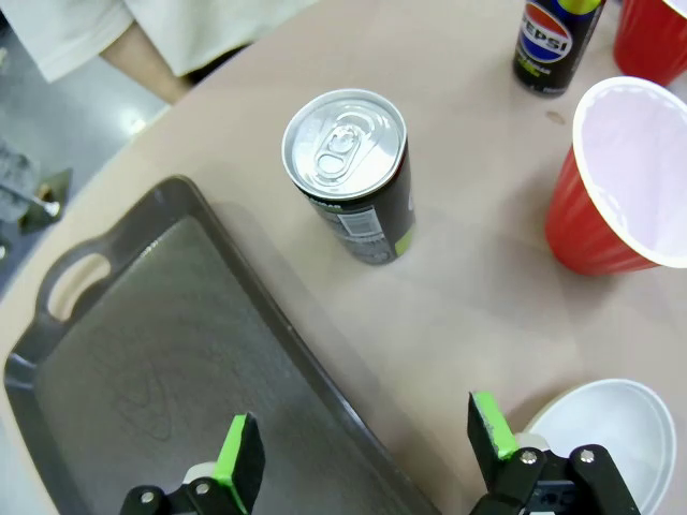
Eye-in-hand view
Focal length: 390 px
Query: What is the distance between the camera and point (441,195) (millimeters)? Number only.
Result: 252
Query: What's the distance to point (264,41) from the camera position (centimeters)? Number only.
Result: 30.9
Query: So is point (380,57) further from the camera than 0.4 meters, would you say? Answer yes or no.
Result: No.
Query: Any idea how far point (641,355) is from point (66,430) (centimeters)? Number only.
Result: 46.5
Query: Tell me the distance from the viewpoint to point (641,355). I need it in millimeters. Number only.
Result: 205
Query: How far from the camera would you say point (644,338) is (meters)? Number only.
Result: 0.207
